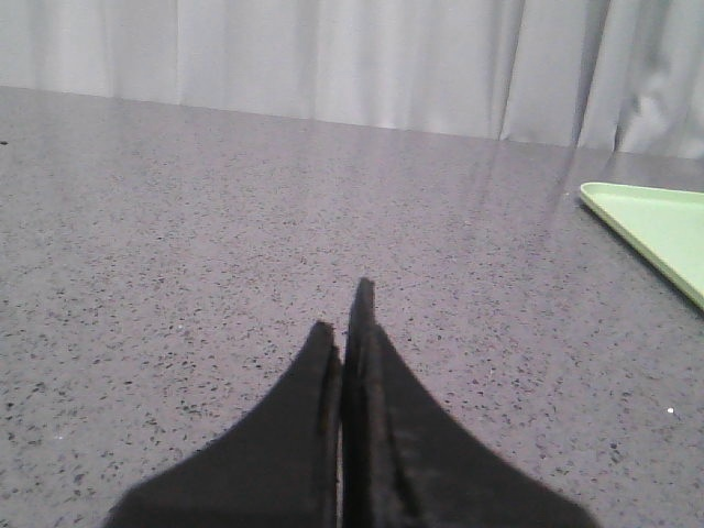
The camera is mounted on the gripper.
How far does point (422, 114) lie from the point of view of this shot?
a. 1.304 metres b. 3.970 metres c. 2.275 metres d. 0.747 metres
d
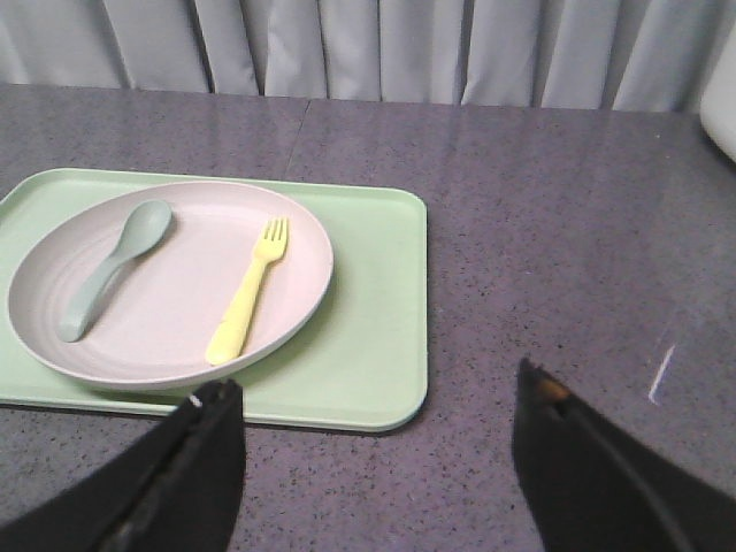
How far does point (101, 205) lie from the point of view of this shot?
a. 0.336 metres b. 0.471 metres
b
